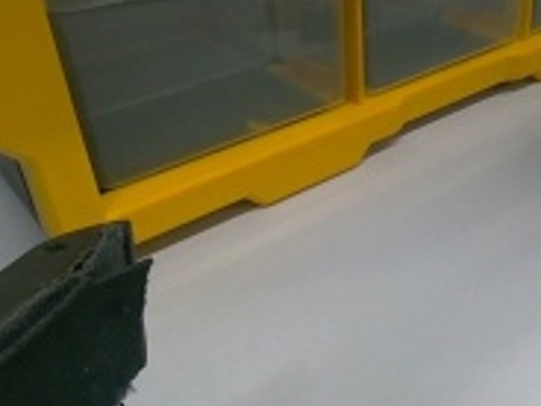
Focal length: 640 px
Measured from the camera, pixel (183, 4) is 8.9 inches away.
In this photo, of pixel (418, 404) and pixel (107, 66), the one closer to the camera is pixel (418, 404).
Of pixel (351, 366) and pixel (169, 48), nearest the camera position is pixel (351, 366).
